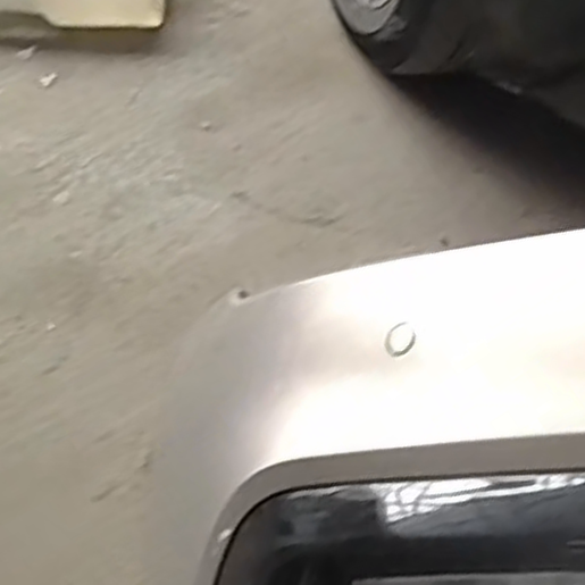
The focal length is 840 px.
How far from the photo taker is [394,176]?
107.1 cm

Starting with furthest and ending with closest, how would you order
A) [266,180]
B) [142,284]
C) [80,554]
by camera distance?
[266,180], [142,284], [80,554]

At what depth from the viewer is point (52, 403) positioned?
864mm

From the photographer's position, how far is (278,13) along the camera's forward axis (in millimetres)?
1380

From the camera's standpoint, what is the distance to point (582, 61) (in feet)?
3.046

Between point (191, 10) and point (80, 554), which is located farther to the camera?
point (191, 10)

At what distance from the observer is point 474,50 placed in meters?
0.932

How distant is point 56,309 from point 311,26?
26.18 inches

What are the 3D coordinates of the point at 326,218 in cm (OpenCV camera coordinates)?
(4.2, -9.0, 103.3)

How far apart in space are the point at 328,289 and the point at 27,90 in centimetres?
85.5

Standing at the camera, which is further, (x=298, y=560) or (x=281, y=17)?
(x=281, y=17)

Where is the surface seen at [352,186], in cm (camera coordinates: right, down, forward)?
(7.7, -13.4, 106.7)

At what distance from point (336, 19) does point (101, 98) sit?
0.401 meters

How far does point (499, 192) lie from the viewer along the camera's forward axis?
101.7 cm

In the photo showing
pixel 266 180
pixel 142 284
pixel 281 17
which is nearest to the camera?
pixel 142 284

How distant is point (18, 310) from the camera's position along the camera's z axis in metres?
0.949

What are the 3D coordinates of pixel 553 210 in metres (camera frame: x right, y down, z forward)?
(0.314, -0.099, 0.994)

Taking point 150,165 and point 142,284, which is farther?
point 150,165

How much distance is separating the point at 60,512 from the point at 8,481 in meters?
0.066

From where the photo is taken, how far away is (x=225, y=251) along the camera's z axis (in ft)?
3.275

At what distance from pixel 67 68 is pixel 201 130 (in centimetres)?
25.1

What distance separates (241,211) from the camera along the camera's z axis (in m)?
1.046

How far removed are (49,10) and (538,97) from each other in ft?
2.516
